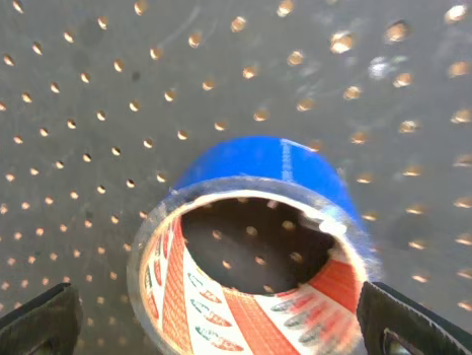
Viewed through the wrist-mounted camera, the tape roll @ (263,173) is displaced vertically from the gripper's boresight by three centimetres up.
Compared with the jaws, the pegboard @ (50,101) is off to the left.
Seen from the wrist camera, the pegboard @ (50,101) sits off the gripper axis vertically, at three centimetres up.
